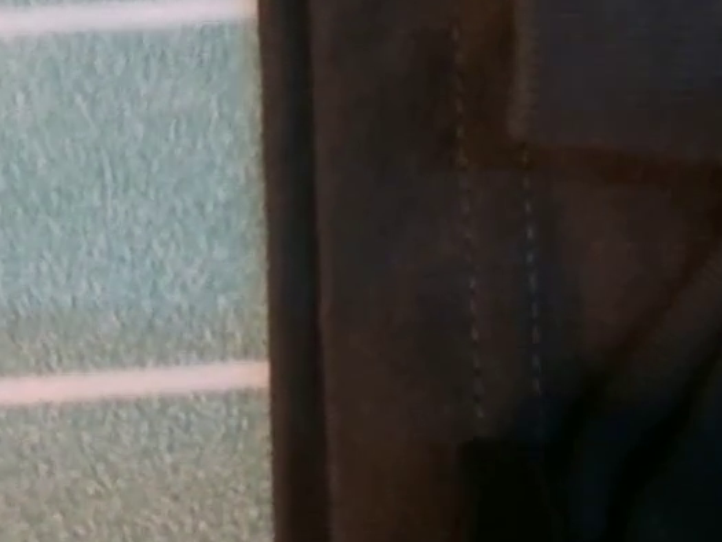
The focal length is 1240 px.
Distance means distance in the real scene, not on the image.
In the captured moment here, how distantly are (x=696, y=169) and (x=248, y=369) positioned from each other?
48 millimetres

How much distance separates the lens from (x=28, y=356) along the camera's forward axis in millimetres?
121

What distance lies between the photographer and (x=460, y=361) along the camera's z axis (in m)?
0.121

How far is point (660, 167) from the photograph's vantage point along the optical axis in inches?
4.80

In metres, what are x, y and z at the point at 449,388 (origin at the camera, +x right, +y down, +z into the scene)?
(0.008, 0.011, 0.121)

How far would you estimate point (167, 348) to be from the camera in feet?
0.401

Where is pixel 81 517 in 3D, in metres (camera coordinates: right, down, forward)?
(-0.027, 0.024, 0.121)

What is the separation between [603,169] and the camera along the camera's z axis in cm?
12.2

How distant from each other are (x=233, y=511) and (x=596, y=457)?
35 millimetres

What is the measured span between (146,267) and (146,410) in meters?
0.014

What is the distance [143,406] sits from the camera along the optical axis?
0.400ft

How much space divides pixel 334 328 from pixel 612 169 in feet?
0.101

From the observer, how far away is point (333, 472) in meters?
0.121

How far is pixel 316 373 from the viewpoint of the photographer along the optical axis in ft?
0.399

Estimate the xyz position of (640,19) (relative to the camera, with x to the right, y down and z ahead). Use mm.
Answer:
(27, -24, 121)

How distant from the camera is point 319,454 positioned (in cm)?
12.1

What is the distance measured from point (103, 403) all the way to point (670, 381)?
5.5 cm
